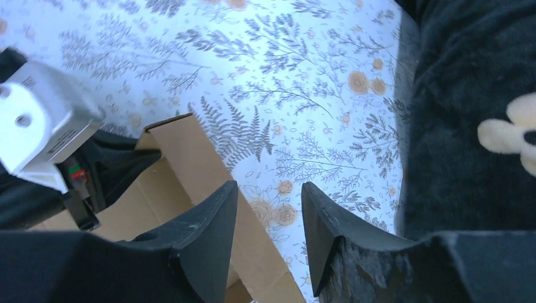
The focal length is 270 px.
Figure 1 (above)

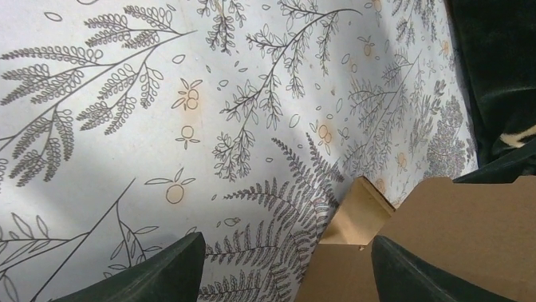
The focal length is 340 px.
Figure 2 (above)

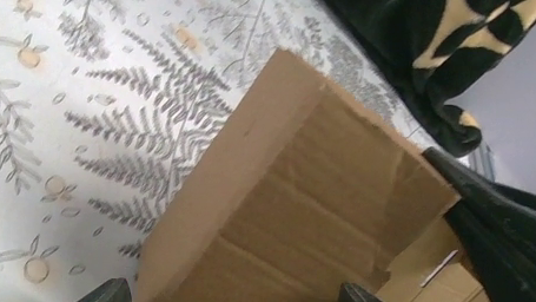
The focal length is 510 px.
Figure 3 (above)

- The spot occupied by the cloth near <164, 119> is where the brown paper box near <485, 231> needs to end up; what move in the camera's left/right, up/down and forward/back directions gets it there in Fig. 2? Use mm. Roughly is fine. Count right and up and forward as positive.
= [-131, +46, +7]
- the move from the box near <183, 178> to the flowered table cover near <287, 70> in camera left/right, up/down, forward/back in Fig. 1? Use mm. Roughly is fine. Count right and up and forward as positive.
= [+99, +143, +167]
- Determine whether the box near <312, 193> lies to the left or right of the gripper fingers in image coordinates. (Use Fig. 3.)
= right
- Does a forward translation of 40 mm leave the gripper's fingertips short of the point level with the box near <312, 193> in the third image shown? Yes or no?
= No
